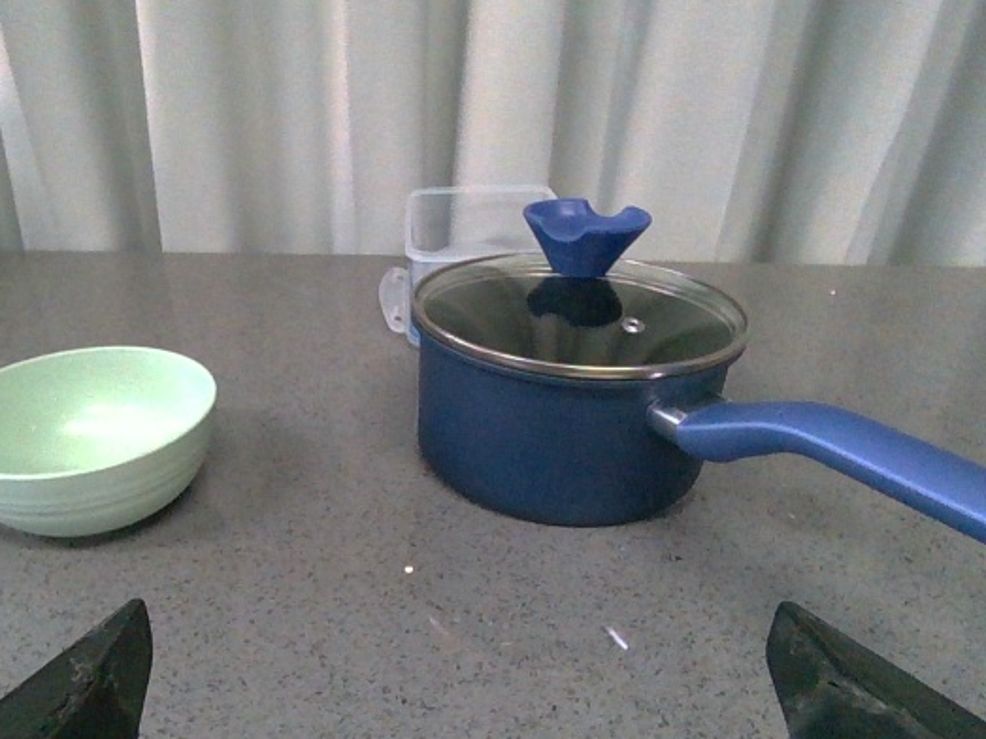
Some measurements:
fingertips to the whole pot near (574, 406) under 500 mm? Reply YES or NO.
YES.
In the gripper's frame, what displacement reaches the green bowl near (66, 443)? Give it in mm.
In the gripper's own frame, the offset from the fingertips to the green bowl near (66, 443) is 189 mm to the left, 139 mm down and 293 mm forward.
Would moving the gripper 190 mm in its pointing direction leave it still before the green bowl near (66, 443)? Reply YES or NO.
YES.
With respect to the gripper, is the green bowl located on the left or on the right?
From what I can see, left.
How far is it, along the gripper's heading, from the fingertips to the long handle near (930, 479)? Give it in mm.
130 mm along the approach axis.
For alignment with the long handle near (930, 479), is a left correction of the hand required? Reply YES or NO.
NO.
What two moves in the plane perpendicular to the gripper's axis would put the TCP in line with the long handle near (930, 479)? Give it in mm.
Shift 169 mm to the right and 59 mm down.
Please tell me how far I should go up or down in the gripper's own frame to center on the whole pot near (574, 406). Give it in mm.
The gripper's vertical error to the whole pot near (574, 406), expressed in its own frame, is 81 mm down.
